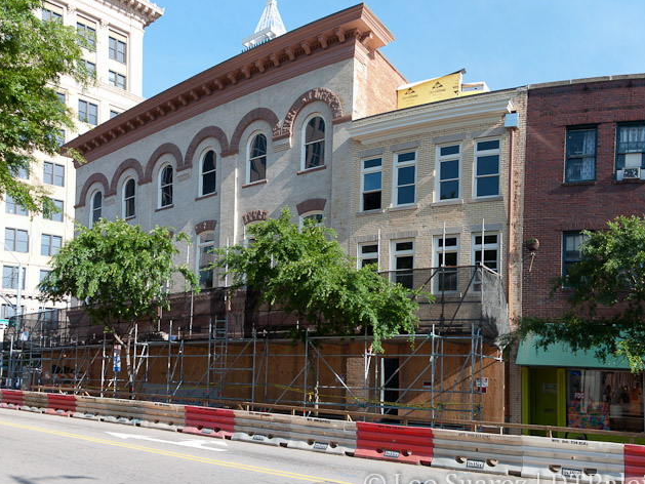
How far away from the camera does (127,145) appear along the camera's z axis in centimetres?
3452

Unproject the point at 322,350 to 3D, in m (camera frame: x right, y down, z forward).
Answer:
(0.00, 3.59, 22.65)

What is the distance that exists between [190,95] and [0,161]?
1703 centimetres

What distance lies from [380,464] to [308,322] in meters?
7.35

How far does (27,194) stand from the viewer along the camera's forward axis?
14525 millimetres

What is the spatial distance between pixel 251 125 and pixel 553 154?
1242 centimetres

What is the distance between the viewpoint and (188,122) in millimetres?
30784

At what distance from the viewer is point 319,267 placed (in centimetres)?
1808

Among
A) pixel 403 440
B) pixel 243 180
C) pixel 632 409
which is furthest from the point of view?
pixel 243 180

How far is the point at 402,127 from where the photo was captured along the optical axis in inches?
896

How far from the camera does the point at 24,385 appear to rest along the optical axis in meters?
38.8

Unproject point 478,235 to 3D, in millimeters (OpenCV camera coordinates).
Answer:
(4941, -212, 21453)

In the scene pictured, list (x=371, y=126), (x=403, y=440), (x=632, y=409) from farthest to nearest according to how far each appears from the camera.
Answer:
(x=371, y=126), (x=632, y=409), (x=403, y=440)

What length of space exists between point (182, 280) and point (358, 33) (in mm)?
13074

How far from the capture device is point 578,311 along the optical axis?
19429 mm

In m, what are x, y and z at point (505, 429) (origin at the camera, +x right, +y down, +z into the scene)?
(5.44, 5.58, 20.09)

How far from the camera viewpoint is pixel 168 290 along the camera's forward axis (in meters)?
27.7

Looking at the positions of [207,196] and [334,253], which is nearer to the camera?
[334,253]

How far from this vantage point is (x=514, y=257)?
20726 millimetres

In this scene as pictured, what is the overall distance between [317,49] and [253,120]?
4.05 m

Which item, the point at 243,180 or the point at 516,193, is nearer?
the point at 516,193

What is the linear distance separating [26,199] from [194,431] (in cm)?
761
